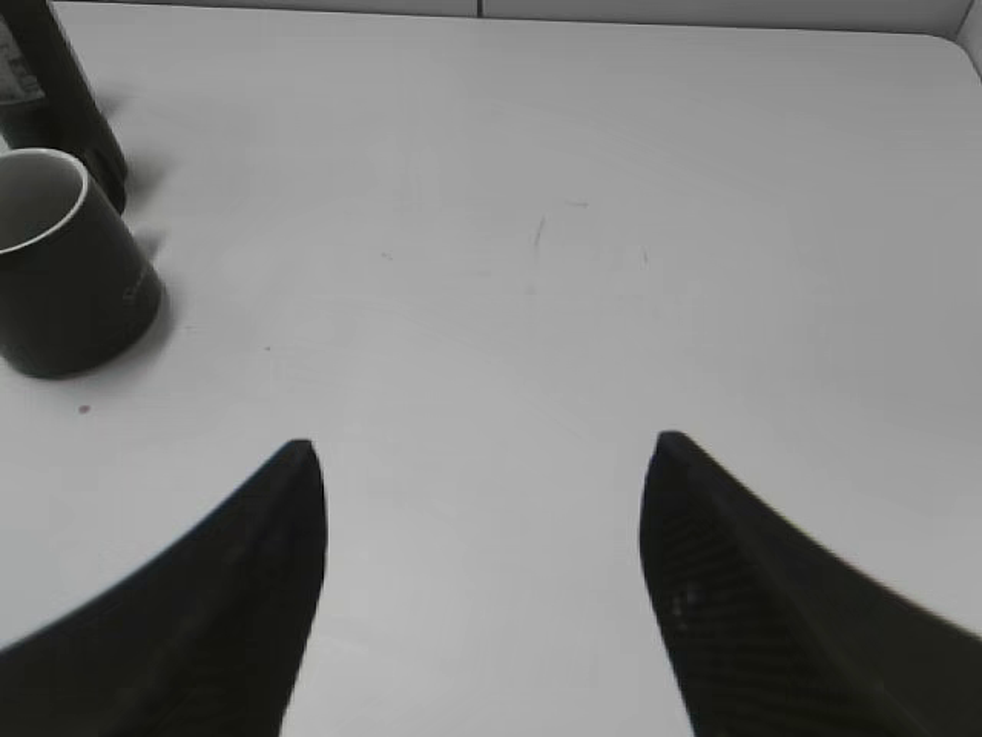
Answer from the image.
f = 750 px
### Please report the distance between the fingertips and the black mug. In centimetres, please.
The black mug is 33.1 cm away.

